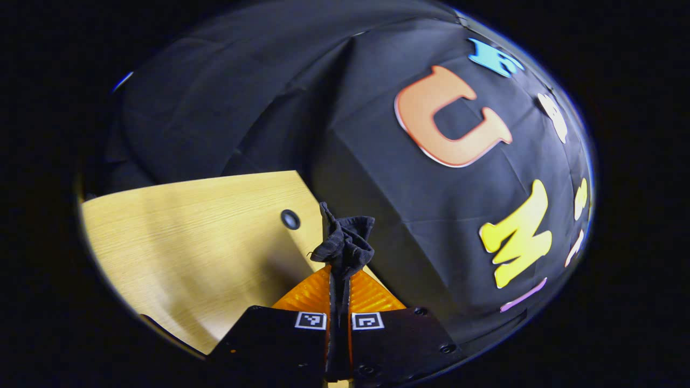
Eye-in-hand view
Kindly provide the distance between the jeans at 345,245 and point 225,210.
270 mm
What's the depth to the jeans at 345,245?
133 mm
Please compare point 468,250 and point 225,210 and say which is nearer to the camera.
Point 225,210
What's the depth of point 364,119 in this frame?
364 mm
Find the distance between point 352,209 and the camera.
437 mm
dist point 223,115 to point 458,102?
654 mm
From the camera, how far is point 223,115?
394 mm
